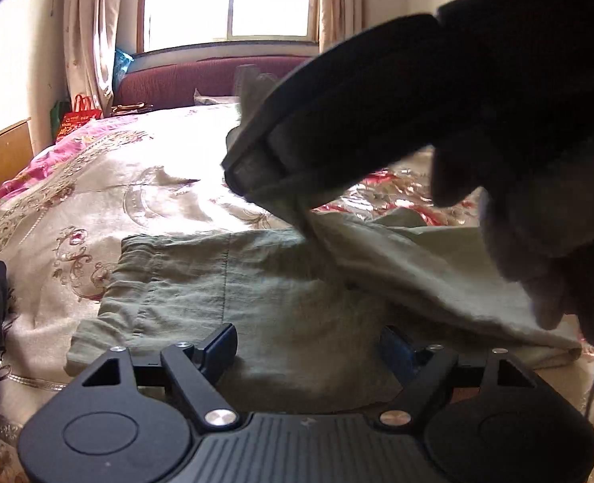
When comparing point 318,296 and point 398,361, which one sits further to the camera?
point 318,296

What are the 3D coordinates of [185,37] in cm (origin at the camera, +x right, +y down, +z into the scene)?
(-93.4, -170.5, 192.9)

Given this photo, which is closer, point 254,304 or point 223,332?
point 223,332

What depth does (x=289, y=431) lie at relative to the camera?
5.4cm

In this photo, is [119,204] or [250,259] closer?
[250,259]

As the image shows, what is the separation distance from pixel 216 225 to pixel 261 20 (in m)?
2.50

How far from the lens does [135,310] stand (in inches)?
6.91

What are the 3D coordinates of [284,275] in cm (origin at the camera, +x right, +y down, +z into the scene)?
(-0.8, 2.2, 19.4)

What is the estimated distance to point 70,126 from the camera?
1661 millimetres

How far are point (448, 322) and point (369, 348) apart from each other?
1.87 inches

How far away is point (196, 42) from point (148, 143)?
1.93 m

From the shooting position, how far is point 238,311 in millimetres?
177

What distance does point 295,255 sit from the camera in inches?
7.86

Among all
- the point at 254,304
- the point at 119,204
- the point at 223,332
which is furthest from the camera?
the point at 119,204

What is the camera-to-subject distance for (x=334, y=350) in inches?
5.83

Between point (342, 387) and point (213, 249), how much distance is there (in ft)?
0.48

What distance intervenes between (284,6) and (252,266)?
2676 mm

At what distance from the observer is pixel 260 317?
0.562 ft

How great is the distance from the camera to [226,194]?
394mm

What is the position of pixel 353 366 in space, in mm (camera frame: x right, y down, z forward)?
(28, 63, 139)

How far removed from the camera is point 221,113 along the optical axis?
3.496ft

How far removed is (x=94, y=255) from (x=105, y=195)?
0.17m

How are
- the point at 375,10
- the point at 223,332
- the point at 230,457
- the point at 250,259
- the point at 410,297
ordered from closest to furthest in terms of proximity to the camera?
the point at 230,457 → the point at 223,332 → the point at 410,297 → the point at 250,259 → the point at 375,10
